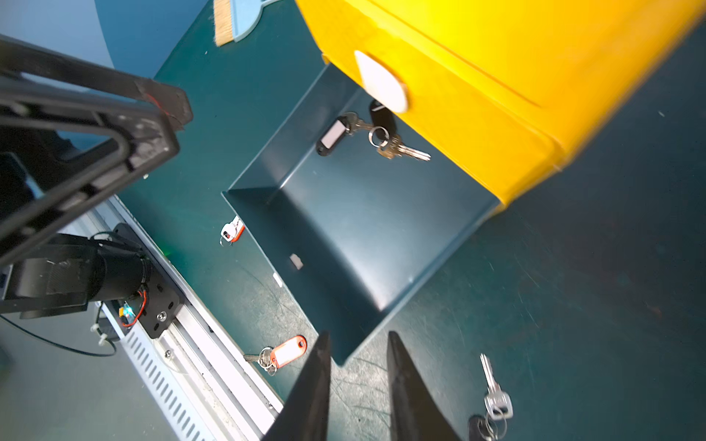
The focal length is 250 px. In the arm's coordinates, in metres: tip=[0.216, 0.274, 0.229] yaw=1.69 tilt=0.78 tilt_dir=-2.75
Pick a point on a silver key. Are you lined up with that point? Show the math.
Silver key: at (498, 405)
Spot straight below the gripper: (385, 321)
Error right in the picture: about 0.098 m
Error up in the picture: about -0.084 m
Picture right, in the arm's axes = (cos(yaw), sin(yaw)) = (cos(1.69), sin(1.69)) = (-0.119, 0.993)
Picture up, in the arm's axes = (-sin(yaw), cos(yaw)) = (-0.993, -0.119)
Move = error right * picture right + error up * picture up = 0.098 * (-0.119, 0.993) + (-0.084) * (-0.993, -0.119) = (0.072, 0.107) m
New position = tip + move = (0.216, 0.274) + (0.072, 0.107) = (0.288, 0.381) m
Distance to move = sqrt(0.072^2 + 0.107^2) = 0.129 m
Lined up (within 0.02 m)? 0.129 >= 0.02, so no
